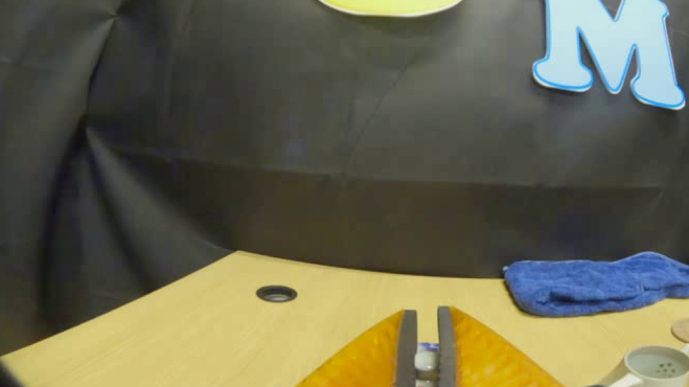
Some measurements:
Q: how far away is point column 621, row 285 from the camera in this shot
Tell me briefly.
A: Point column 621, row 285 sits about 37.4 cm away.
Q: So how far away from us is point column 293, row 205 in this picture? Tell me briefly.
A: Around 58.9 cm.
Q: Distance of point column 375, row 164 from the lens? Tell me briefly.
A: Close to 54.7 cm.
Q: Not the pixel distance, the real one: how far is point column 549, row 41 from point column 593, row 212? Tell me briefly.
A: Around 37.6 cm.
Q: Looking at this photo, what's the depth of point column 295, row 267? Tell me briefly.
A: 58.3 cm or so.
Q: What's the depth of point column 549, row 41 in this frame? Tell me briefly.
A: Point column 549, row 41 sits about 45.9 cm away.
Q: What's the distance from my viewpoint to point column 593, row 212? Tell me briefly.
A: It's roughly 48.6 cm from the lens.
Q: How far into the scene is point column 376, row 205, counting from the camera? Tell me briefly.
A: Around 56.0 cm.
